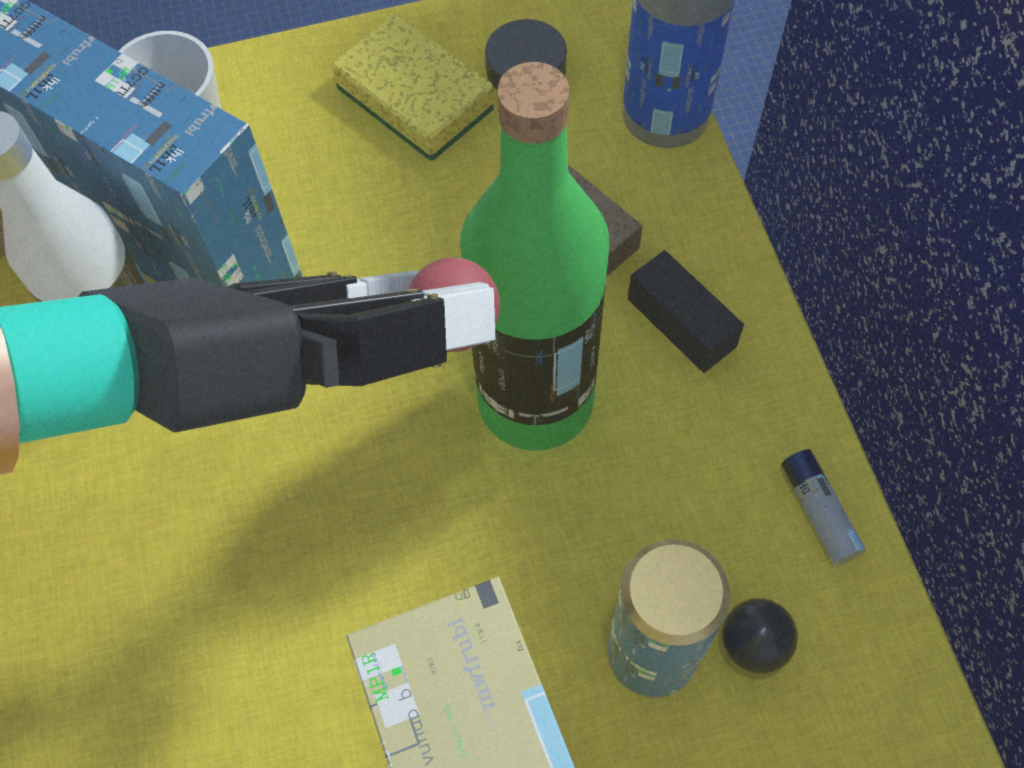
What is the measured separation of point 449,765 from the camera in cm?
37.9

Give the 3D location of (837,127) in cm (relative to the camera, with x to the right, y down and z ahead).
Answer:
(28.7, -22.6, 102.1)

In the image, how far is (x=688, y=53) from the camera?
754 millimetres

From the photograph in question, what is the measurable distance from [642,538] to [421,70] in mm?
378

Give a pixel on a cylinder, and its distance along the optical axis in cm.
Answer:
(523,47), 85.9 cm

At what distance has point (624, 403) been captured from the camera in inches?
29.69

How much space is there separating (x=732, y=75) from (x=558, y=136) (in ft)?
4.343

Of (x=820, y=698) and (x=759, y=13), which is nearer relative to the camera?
(x=820, y=698)

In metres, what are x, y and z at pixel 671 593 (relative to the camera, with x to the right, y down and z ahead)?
(0.077, 0.101, 0.561)

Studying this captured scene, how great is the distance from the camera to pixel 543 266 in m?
0.559

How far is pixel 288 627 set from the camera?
69.4 cm

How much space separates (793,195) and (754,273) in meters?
0.400

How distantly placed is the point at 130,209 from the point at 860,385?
27.92 inches

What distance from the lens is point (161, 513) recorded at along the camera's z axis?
72.8cm

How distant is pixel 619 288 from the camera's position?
792 mm

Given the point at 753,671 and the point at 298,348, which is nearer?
the point at 298,348

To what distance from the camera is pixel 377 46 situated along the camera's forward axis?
855mm

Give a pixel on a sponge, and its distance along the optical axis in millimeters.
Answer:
(413,86), 838 millimeters

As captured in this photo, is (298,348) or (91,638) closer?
(298,348)
